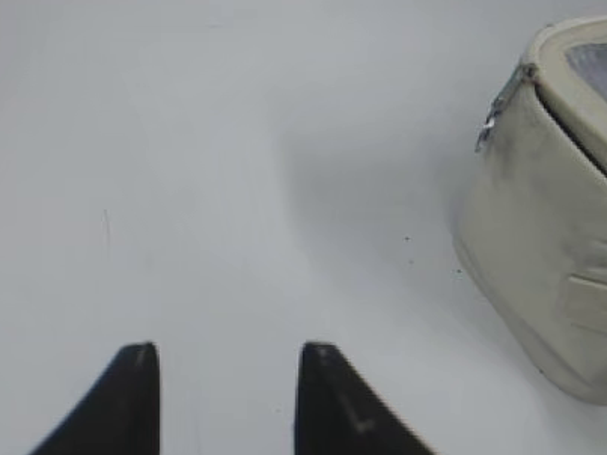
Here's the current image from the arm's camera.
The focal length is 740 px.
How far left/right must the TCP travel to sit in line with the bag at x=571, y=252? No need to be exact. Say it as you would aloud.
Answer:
Right: seven inches
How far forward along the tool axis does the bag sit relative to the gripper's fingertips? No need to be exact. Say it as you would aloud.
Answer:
Nine inches
